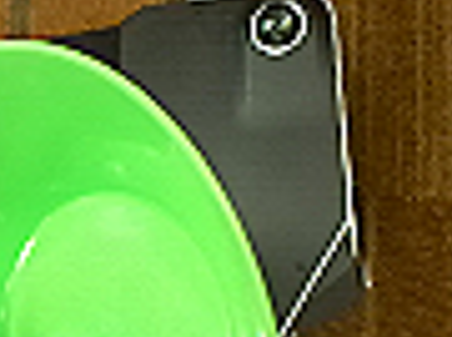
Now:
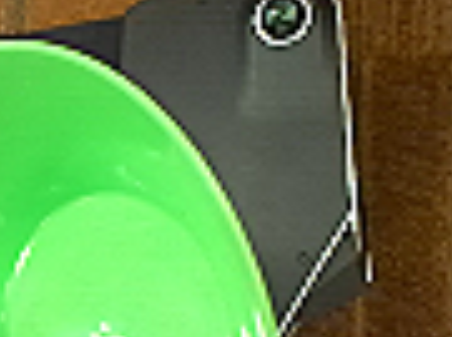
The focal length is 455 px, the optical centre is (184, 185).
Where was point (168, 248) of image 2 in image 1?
moved
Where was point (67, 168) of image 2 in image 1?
moved
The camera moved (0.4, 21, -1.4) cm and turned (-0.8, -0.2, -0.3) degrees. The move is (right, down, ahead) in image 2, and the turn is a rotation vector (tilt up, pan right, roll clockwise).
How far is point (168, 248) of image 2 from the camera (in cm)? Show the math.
Match in image 1: it moved, so can't triangulate
Estimated depth ≈ 16.4 cm
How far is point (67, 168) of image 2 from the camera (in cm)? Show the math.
Match in image 1: it moved, so can't triangulate
Estimated depth ≈ 18.0 cm
